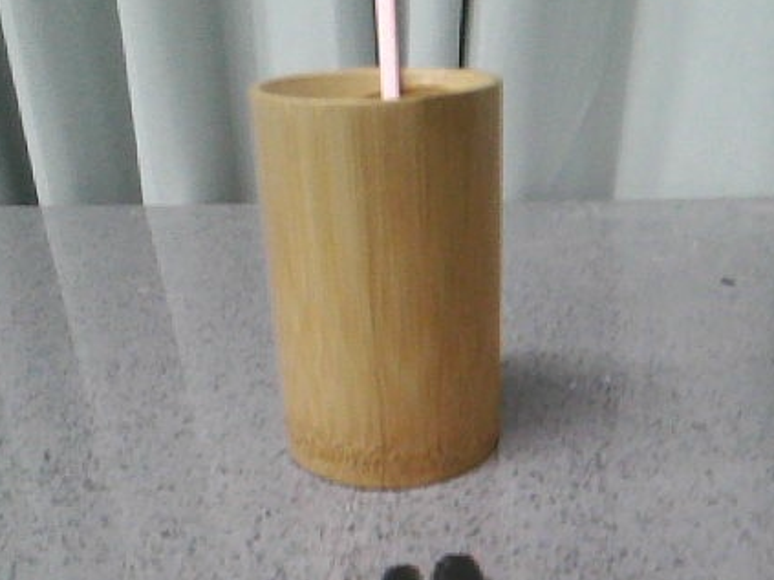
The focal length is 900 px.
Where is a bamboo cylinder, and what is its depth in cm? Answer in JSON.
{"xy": [379, 193], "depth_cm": 25.7}
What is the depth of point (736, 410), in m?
0.350
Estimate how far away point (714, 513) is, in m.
0.288
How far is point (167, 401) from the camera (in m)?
0.376
